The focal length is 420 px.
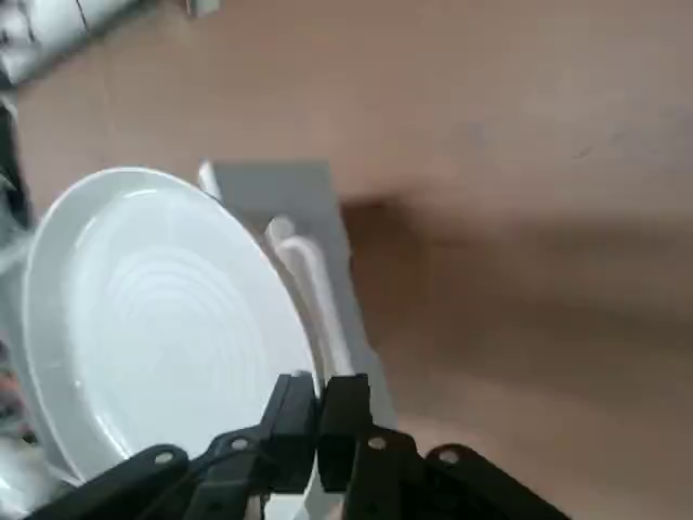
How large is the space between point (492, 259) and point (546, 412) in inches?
7.86

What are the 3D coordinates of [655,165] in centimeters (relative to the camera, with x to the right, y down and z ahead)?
(29.1, -9.5, 39.5)

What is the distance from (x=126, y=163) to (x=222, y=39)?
18.45 inches

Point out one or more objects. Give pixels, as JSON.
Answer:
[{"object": "white plate", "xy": [152, 326]}]

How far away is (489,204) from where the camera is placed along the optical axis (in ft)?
1.642

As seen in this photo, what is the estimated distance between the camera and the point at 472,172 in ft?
1.657

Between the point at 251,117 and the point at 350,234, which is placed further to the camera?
the point at 251,117

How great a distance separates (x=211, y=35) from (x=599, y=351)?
0.774 m

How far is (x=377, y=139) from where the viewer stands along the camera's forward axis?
22.69 inches

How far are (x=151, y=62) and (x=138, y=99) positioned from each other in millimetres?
100

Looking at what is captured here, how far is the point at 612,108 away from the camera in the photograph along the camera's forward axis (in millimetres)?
407

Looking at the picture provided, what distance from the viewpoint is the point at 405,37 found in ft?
1.705

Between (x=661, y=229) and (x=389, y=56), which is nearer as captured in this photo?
(x=661, y=229)

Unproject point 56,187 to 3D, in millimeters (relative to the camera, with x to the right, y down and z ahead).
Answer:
(-945, -247, 1339)

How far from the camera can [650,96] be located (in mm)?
387

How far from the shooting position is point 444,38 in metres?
0.491

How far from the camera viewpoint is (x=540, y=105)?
44.4 centimetres

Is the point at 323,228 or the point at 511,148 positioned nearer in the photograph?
the point at 323,228
